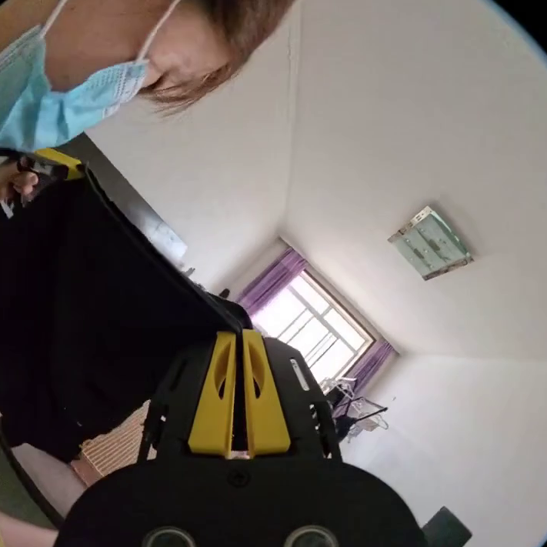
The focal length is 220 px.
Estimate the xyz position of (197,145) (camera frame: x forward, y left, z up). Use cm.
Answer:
(201.2, 74.5, 136.7)

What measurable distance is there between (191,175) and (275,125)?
1.409m

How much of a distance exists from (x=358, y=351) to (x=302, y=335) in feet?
5.447

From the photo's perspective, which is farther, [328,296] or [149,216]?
[328,296]

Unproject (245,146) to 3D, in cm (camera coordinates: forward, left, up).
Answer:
(258.7, 31.8, 165.2)

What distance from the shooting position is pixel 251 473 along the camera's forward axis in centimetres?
3.9

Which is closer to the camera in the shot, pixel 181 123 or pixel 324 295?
pixel 181 123

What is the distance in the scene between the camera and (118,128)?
122.4 centimetres

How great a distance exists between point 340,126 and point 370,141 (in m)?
0.433

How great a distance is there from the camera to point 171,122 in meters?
1.586

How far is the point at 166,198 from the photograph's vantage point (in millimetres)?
2177

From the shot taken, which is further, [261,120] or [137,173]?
[261,120]

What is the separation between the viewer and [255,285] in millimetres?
5701

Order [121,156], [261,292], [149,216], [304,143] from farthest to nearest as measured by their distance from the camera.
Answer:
[261,292] > [304,143] > [149,216] > [121,156]

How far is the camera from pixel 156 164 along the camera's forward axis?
1774 millimetres

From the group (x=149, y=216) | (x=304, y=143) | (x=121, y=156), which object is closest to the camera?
(x=121, y=156)

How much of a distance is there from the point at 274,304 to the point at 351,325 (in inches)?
87.30

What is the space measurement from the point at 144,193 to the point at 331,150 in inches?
97.89

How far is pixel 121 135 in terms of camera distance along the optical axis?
1.289 m

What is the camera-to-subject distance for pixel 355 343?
562.8cm

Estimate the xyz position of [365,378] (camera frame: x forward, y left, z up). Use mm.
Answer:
(5068, -2509, -2630)

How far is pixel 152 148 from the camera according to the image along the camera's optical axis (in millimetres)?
1627

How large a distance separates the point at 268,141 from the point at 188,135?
1.359 m
